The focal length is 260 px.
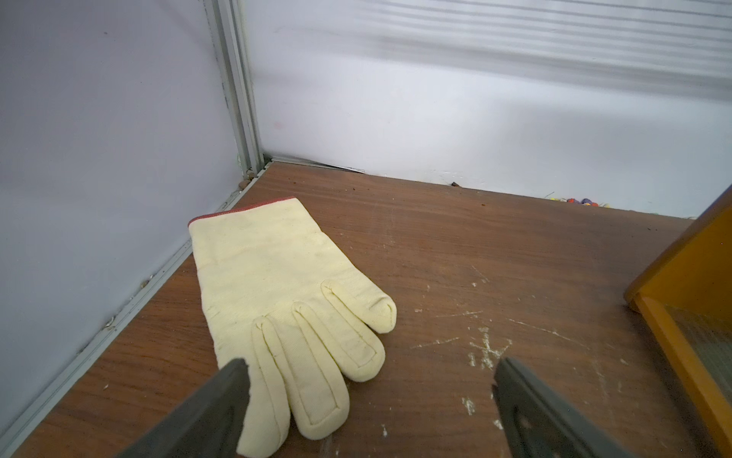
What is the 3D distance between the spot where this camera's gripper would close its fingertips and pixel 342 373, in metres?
0.120

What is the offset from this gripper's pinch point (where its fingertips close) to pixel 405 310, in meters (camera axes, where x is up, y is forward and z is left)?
(-0.025, 0.152, -0.035)

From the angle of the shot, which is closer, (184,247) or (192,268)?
(192,268)

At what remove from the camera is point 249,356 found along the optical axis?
18.4 cm

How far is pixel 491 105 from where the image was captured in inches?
15.63

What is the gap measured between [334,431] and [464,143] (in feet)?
1.339

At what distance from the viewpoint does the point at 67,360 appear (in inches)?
9.15

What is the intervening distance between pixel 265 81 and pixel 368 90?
16.6cm

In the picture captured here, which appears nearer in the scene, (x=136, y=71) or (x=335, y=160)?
(x=136, y=71)

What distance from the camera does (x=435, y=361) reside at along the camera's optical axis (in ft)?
0.698

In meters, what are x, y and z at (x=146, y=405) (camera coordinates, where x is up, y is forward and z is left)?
(-0.114, 0.174, 0.151)

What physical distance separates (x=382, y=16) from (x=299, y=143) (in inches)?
8.61

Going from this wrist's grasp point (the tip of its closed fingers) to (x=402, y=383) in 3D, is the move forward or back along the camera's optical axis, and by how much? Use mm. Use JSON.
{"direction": "forward", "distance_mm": 103}

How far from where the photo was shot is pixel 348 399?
0.581 feet

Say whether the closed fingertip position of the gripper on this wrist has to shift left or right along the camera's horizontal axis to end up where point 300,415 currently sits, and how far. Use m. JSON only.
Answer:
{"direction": "left", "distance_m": 0.044}

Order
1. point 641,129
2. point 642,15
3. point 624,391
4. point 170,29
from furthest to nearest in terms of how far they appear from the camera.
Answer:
point 641,129 → point 642,15 → point 170,29 → point 624,391

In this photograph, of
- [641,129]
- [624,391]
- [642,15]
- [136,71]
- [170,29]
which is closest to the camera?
[624,391]

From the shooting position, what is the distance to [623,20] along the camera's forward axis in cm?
33.4

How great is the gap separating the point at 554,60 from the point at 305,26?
14.00 inches

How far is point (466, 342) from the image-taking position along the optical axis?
227 mm

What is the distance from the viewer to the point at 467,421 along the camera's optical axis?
0.182 m

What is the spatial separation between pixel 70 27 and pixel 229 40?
0.183 metres

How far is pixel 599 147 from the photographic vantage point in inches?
16.29

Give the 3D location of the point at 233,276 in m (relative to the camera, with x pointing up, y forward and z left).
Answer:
(-0.044, 0.237, 0.125)

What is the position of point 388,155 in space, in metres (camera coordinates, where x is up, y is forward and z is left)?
(0.116, 0.451, -0.034)

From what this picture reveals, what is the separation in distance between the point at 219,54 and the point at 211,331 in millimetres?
354

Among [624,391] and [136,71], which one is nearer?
[624,391]
